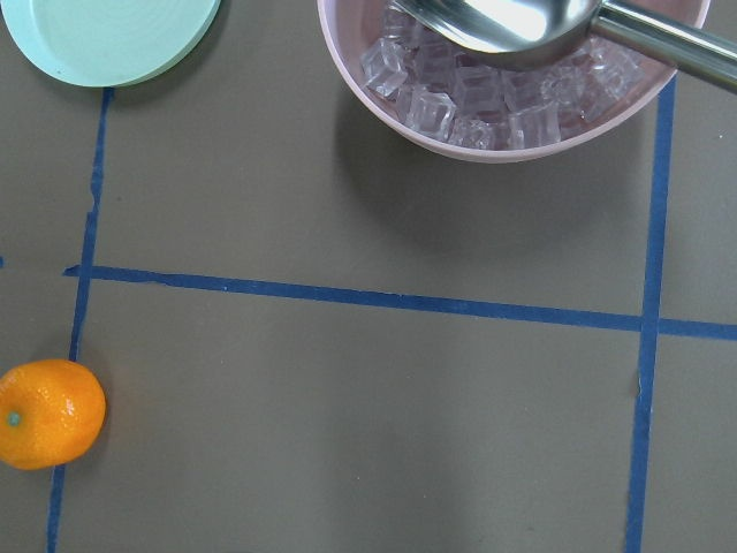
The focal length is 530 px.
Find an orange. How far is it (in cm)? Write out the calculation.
Position in the image: (52, 398)
Edges: (52, 360), (52, 464)
Size in pixels = 464 - 360 = 104 px
Physical size ≈ 7.0 cm
Depth = focal length · physical size / size in pixels = 530 · 7.0 / 104 = 35.7 cm
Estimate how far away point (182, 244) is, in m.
0.394
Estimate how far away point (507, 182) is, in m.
0.361
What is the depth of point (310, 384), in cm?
37.3
